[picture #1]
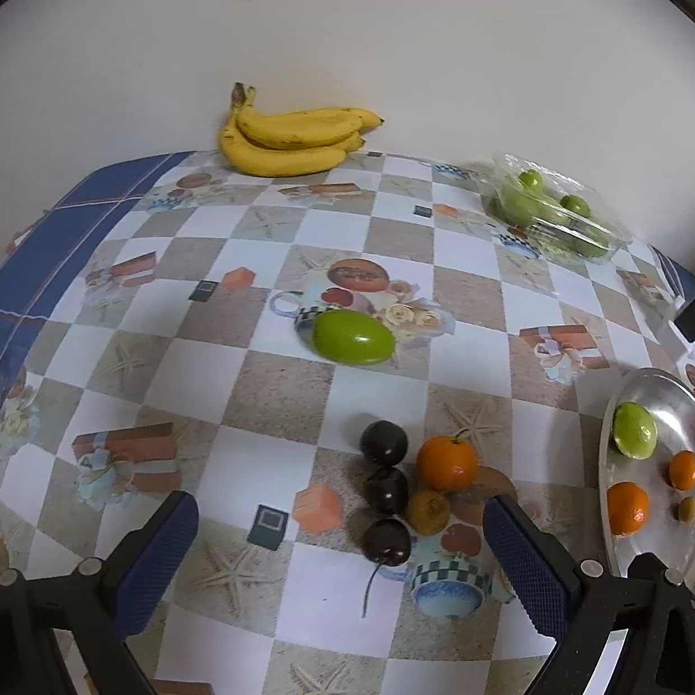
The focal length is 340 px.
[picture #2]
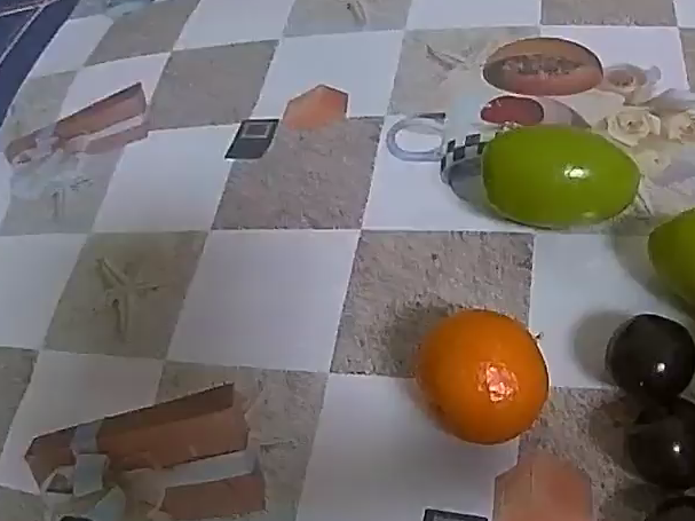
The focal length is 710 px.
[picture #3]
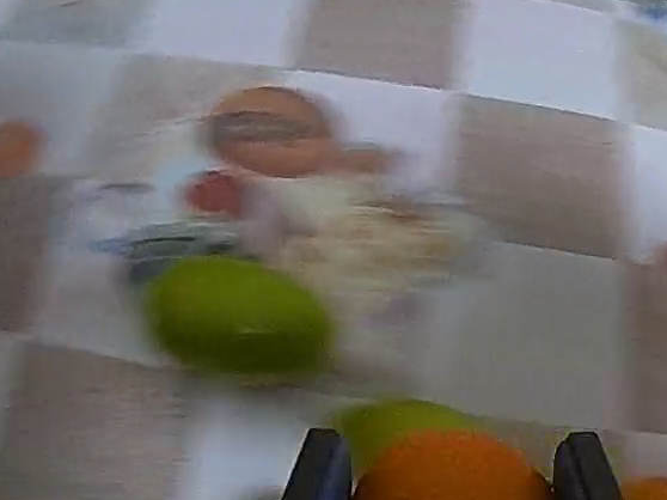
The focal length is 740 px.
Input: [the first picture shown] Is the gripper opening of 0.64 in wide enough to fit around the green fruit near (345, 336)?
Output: No
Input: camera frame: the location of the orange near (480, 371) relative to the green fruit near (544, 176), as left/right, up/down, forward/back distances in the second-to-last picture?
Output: 1.1 in to the left, 2.5 in down, 1.5 in back
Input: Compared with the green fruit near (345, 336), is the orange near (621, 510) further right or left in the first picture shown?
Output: Right
